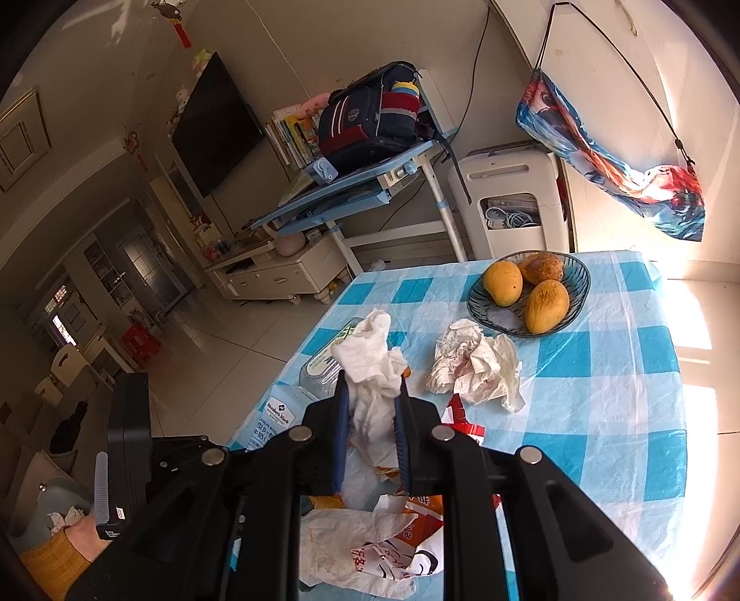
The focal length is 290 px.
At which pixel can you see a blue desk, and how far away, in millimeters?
(352, 194), 835 millimeters

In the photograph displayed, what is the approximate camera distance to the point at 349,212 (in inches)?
32.92

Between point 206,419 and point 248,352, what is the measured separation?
0.470 meters

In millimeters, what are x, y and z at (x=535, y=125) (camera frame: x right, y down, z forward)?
(419, -469, 518)

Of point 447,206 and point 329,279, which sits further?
point 329,279

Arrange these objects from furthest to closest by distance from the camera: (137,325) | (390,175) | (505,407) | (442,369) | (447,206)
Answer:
(137,325) > (447,206) > (390,175) > (442,369) > (505,407)

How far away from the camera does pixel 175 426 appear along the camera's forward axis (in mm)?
1272

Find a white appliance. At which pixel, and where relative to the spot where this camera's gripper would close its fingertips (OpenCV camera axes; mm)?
(509, 204), offset (444, -376, 660)

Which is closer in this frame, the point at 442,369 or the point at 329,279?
the point at 442,369

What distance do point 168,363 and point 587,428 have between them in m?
2.970

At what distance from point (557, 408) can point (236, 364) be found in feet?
5.271

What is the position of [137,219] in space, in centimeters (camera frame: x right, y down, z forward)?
(-422.4, -164.9, 367.8)

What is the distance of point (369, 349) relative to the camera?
11.7cm

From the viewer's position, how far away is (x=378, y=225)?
4.589 ft

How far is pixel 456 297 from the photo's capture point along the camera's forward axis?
14.31 inches

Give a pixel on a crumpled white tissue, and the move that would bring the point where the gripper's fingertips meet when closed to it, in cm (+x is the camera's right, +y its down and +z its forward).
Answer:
(370, 352), offset (-0.1, -1.9, -1.3)

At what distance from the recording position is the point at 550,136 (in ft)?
1.684

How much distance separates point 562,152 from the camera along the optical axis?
519 millimetres

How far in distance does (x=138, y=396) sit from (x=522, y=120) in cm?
85.9

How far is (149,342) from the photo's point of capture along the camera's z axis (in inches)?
108.90
